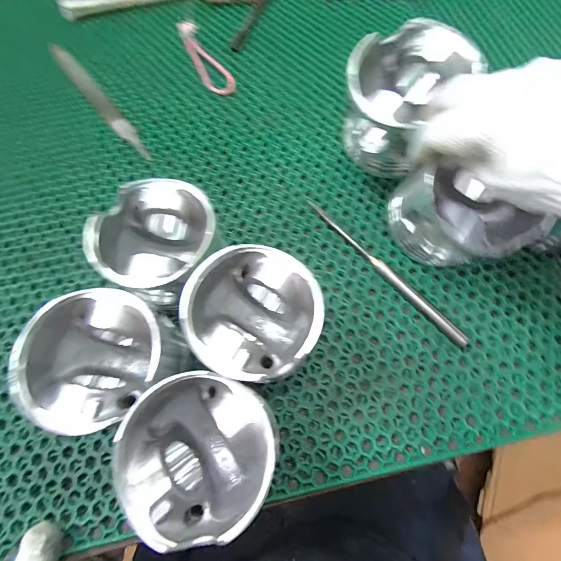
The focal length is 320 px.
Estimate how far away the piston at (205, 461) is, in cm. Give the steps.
Edge pixels: (195, 370), (195, 547)
Physical span ≈ 11.7 cm
Apparent span = 547 - 370 = 177 px
Distance from the camera = focal length · physical span / apparent span = 320 · 11.7 / 177 = 21.2 cm
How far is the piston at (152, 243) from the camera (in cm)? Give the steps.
Edge pixels: (192, 184), (119, 286)
Physical span ≈ 10.3 cm
Apparent span = √((192 - 119)² + (286 - 184)²) = 125 px
Distance from the camera = focal length · physical span / apparent span = 320 · 10.3 / 125 = 26.4 cm
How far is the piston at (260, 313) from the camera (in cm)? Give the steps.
Edge pixels: (178, 313), (325, 313)
Physical span ≈ 11.0 cm
Apparent span = 325 - 178 = 147 px
Distance from the camera = focal length · physical span / apparent span = 320 · 11.0 / 147 = 23.9 cm
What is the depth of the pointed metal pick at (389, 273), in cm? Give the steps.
Edge pixels: (307, 201), (466, 346)
Physical span ≈ 19.1 cm
Apparent span = √((466 - 307)² + (346 - 201)²) = 215 px
Distance from the camera = focal length · physical span / apparent span = 320 · 19.1 / 215 = 28.4 cm
